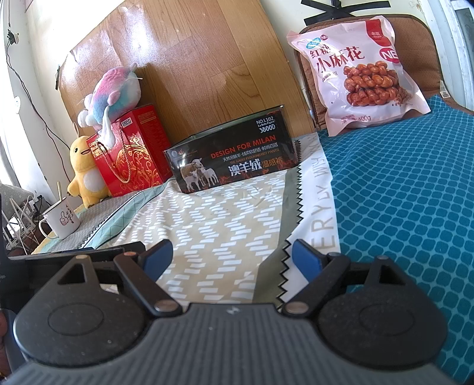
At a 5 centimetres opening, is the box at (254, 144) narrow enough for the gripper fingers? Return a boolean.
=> False
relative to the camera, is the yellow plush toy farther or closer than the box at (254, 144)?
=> Farther
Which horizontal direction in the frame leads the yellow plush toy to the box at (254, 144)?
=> Right
